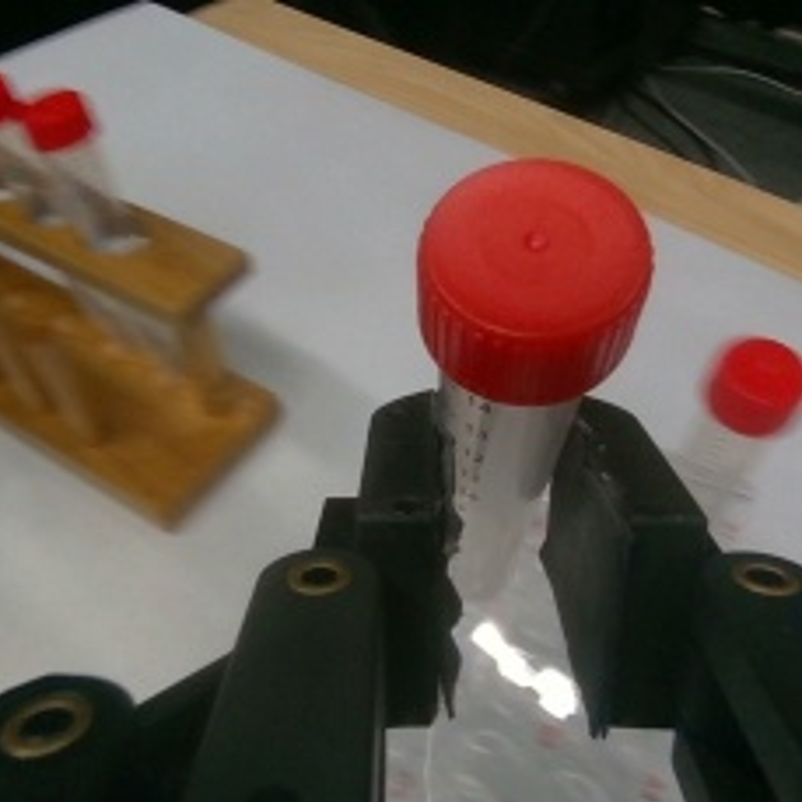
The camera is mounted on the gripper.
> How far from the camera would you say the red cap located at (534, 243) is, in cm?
5.4 cm
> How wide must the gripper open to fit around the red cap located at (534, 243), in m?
0.016 m
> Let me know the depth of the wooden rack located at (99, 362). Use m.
0.317 m
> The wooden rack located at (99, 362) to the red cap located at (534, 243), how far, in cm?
29.9 cm
